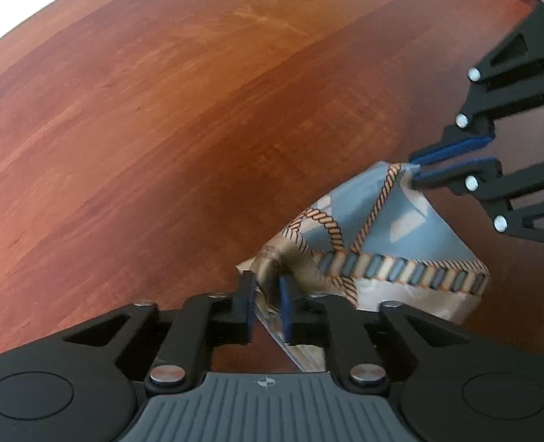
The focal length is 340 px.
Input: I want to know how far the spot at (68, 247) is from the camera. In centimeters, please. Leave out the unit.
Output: 21.5
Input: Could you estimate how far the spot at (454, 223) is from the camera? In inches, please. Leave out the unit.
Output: 9.1
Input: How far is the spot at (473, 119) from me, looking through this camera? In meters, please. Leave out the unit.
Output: 0.185
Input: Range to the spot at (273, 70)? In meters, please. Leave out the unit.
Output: 0.282
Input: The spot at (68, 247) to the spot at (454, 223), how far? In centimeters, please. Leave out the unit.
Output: 28.7
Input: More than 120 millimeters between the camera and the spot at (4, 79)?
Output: Yes.
